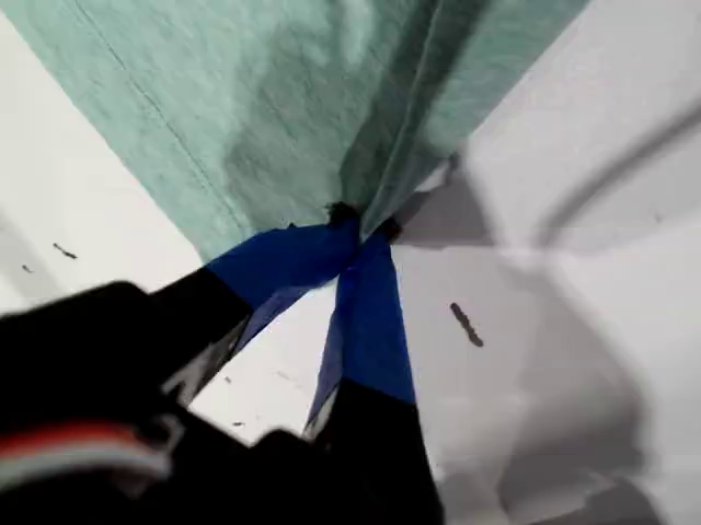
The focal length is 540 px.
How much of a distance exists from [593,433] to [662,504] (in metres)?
0.032

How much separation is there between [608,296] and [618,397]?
0.033 m

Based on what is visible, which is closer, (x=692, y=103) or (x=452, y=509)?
(x=692, y=103)

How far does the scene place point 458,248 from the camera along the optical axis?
134 millimetres

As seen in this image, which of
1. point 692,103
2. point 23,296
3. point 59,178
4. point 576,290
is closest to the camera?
point 692,103

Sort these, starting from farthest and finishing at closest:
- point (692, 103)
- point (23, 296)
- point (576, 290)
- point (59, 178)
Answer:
1. point (23, 296)
2. point (59, 178)
3. point (576, 290)
4. point (692, 103)

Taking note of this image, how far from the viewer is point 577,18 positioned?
0.095 m

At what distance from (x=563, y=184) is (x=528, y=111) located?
18 millimetres

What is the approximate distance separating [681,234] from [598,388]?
5.1cm

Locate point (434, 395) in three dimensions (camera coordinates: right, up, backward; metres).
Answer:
(0.028, -0.042, -0.170)

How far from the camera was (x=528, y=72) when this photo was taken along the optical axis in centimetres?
10.3

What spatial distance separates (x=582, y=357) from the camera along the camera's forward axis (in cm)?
13.8

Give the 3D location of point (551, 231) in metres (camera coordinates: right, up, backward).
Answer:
(0.046, 0.007, -0.121)

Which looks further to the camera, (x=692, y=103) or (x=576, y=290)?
(x=576, y=290)

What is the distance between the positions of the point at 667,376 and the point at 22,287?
9.98 inches

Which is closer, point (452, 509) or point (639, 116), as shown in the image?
point (639, 116)

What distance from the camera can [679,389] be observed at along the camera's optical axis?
132mm

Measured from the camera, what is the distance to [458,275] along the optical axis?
0.455 ft

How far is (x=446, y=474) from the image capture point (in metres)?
0.191

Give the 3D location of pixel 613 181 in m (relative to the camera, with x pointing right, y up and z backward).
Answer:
(0.054, 0.016, -0.109)

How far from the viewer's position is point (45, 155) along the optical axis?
18.7cm

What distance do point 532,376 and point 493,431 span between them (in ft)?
0.096

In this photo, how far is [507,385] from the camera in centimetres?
15.5
